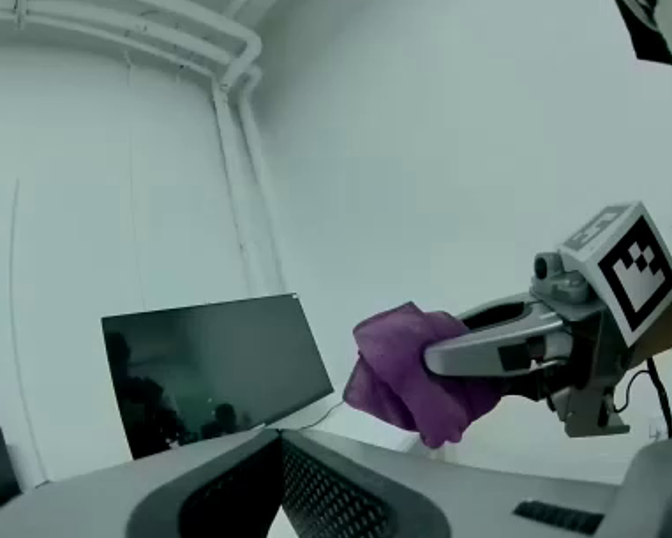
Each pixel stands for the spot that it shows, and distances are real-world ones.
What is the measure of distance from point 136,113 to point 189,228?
2.358ft

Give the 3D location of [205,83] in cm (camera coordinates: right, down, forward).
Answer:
(-81.8, -128.2, 148.6)

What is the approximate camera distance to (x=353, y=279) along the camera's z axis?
4.311 feet

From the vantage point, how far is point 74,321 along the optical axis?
618 mm

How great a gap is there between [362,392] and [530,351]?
0.472ft

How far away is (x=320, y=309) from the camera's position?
1.395 m

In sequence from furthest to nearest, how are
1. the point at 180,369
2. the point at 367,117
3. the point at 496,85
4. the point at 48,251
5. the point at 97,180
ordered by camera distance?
the point at 367,117 > the point at 496,85 > the point at 97,180 > the point at 48,251 > the point at 180,369

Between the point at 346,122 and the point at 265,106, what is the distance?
2.088 ft

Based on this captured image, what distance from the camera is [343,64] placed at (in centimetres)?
134.1

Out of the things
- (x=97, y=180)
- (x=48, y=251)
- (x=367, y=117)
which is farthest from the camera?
(x=367, y=117)

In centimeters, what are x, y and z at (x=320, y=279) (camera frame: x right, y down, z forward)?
(-8.2, 5.5, 139.9)

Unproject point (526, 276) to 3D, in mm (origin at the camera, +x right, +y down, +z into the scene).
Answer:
(756, 14, 979)

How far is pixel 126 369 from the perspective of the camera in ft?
1.441

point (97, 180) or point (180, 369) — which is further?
point (97, 180)

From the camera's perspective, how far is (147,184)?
997 millimetres

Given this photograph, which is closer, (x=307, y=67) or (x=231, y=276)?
(x=231, y=276)

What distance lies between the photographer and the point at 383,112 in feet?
4.110

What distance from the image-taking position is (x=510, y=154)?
39.55 inches

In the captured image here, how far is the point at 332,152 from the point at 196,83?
108.5 cm

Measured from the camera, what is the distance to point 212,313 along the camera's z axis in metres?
0.666

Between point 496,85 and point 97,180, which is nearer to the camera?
point 97,180

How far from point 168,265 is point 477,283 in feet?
4.195

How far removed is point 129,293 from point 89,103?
100.8 centimetres
